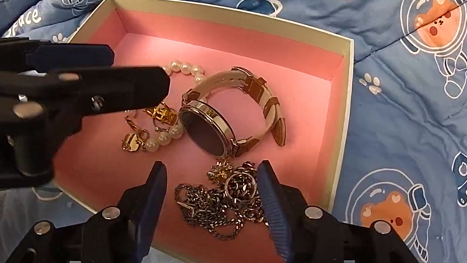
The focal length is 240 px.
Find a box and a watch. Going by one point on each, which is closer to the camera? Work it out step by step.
Box: at (304, 63), depth: about 17.1 cm
Watch: at (203, 124), depth: about 13.6 cm
Compare the depths: 13.6 < 17.1
Closer to the camera: watch
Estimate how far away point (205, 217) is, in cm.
13.7
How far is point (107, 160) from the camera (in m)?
0.163
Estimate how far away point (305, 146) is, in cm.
15.3
